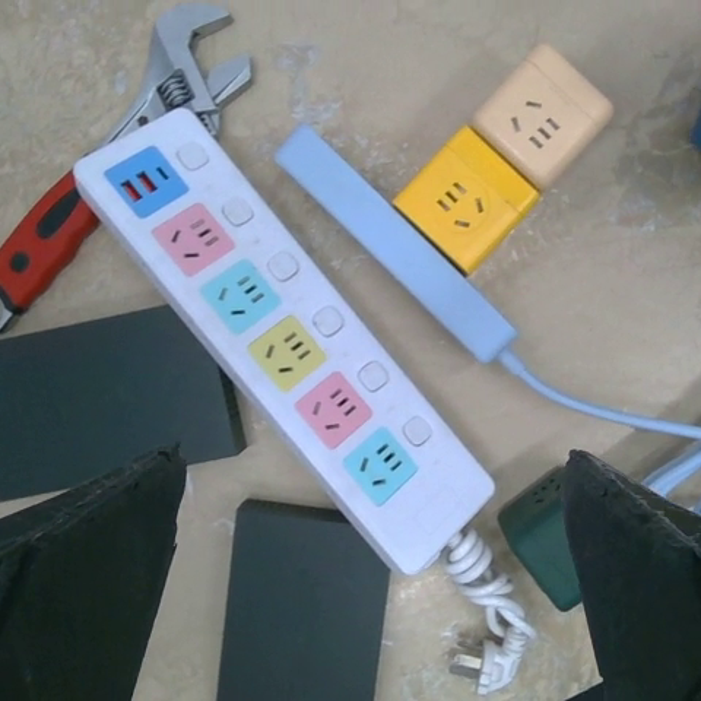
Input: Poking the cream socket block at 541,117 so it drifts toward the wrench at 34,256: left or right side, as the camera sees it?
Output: Right
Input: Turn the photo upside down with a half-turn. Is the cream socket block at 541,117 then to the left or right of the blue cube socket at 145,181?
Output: Left
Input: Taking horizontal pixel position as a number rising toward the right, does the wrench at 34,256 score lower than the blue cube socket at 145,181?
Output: Yes
